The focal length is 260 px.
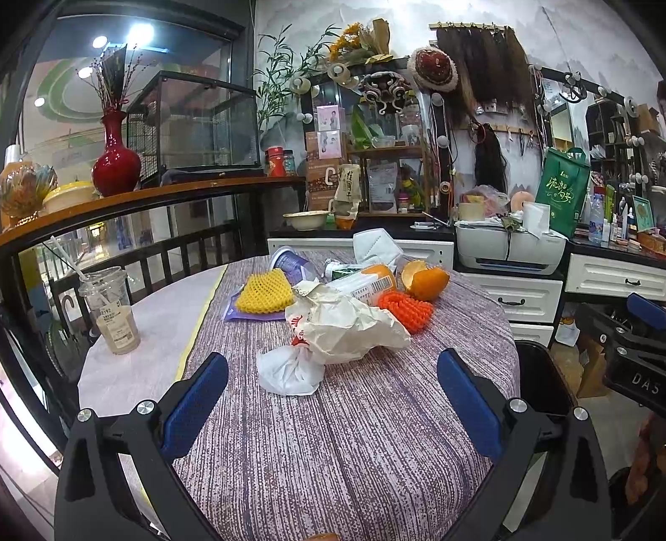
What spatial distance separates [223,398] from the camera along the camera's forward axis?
0.228 meters

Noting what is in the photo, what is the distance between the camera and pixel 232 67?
129.1 cm

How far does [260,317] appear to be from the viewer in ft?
1.280

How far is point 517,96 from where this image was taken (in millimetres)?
761

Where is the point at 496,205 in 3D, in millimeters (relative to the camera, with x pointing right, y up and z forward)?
(634, 257, 841)

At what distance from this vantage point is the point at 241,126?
4.027 ft

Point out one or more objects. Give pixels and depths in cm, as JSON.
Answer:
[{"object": "bottle", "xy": [366, 287], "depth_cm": 35.2}, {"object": "crumpled paper bag", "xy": [349, 321], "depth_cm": 22.8}]

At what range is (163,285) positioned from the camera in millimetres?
1223

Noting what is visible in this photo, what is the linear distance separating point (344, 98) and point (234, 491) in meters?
1.458

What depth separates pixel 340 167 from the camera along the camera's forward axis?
1.036 metres

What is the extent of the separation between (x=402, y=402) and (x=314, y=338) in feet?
0.337

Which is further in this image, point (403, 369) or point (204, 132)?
point (204, 132)

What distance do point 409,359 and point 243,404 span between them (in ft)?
0.615

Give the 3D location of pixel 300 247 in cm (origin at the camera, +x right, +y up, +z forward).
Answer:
(-13.4, 9.4, 106.7)

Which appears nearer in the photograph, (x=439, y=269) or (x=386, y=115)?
(x=439, y=269)

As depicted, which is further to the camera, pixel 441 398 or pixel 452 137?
pixel 452 137

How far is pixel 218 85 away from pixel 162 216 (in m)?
0.780

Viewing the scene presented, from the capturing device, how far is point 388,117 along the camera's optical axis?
106.1 cm
